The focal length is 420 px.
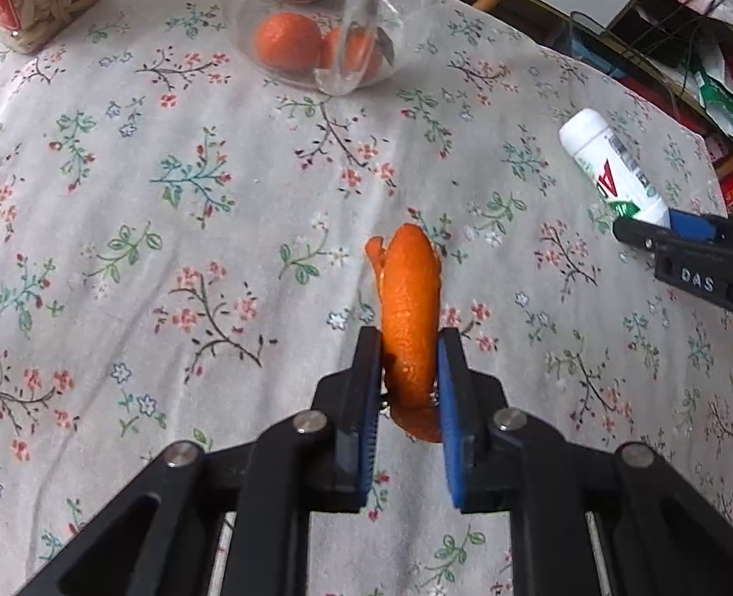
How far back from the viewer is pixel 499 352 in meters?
0.219

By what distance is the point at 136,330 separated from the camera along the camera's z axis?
0.558 ft

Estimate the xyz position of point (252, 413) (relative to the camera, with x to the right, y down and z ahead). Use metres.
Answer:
(-0.050, 0.051, 0.176)

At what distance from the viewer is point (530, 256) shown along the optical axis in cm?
24.2

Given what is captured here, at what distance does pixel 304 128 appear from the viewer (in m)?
0.219

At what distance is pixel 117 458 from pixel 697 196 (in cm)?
50.9

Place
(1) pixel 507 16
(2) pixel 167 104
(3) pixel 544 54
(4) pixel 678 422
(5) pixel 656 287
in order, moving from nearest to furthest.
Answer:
1. (2) pixel 167 104
2. (4) pixel 678 422
3. (5) pixel 656 287
4. (3) pixel 544 54
5. (1) pixel 507 16

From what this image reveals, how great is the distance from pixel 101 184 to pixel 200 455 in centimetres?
17.4

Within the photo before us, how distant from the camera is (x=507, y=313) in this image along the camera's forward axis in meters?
0.227

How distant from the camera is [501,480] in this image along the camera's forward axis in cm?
6.8

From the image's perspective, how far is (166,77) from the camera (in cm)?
20.5

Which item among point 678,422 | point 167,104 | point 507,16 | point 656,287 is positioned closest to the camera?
point 167,104

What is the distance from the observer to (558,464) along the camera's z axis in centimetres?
6.3

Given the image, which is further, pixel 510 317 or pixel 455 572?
pixel 510 317

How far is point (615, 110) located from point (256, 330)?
0.367 metres

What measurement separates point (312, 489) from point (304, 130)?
198 mm

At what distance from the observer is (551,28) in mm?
680

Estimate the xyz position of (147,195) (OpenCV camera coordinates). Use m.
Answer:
(-0.111, -0.047, 0.187)

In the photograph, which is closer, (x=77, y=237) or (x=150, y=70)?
(x=77, y=237)

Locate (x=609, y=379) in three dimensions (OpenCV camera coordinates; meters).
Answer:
(0.153, 0.058, 0.234)

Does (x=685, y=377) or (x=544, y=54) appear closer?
(x=685, y=377)

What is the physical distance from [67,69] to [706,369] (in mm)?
526

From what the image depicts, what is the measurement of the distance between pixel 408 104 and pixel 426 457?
8.05 inches
